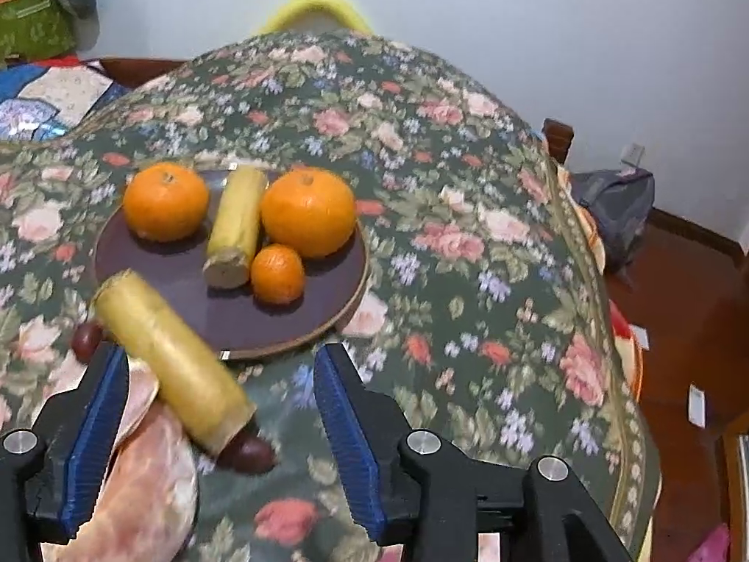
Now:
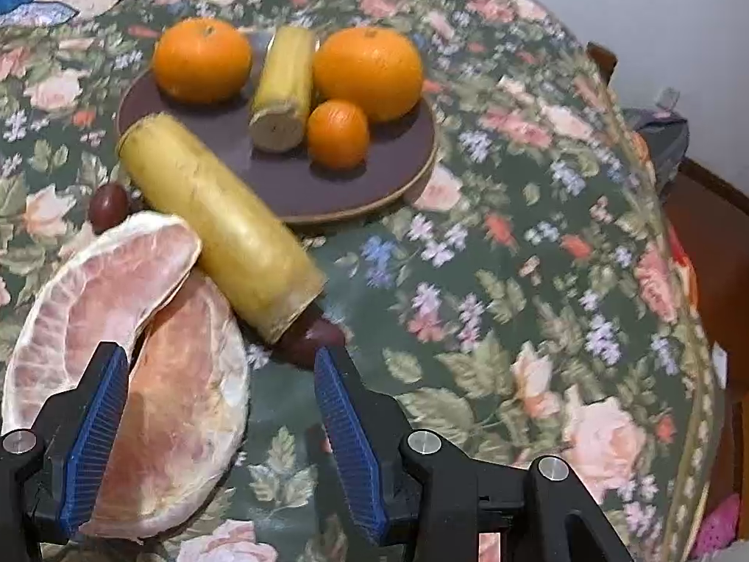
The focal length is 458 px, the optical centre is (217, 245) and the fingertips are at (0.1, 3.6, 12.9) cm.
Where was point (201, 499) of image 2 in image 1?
out of view
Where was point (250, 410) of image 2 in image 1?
[198, 505]
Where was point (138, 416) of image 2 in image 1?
[115, 510]
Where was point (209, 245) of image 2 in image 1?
[165, 383]
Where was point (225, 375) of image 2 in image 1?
[177, 481]
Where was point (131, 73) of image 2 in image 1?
[105, 209]
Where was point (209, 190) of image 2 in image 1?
[164, 343]
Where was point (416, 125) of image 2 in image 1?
[350, 256]
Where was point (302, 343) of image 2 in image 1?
[240, 454]
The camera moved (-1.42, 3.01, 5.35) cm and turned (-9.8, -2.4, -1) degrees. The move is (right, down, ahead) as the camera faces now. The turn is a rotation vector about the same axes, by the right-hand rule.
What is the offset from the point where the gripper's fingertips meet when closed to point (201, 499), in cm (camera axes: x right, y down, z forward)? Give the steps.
Same point in image 1: out of view, so can't triangulate
Estimated depth ≈ 12.7 cm
Right of the camera ≈ -0.5 cm
Down from the camera ≈ 7.9 cm
From the fingertips = (right, down, depth) - fingertips = (-0.5, 7.9, 12.7) - (0.1, 3.6, 12.9) = (-0.6, 4.3, -0.2) cm
Would the fingertips close on that exact spot? no
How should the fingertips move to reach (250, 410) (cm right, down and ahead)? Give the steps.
Same point in image 1: (198, 505)
Lens distortion: too large to triangulate
Estimated depth ≈ 16.0 cm
Right of the camera ≈ 1.2 cm
Down from the camera ≈ 6.1 cm
From the fingertips = (right, down, depth) - fingertips = (1.2, 6.1, 16.0) - (0.1, 3.6, 12.9) = (1.1, 2.5, 3.1) cm
Would the fingertips close on that exact spot? no
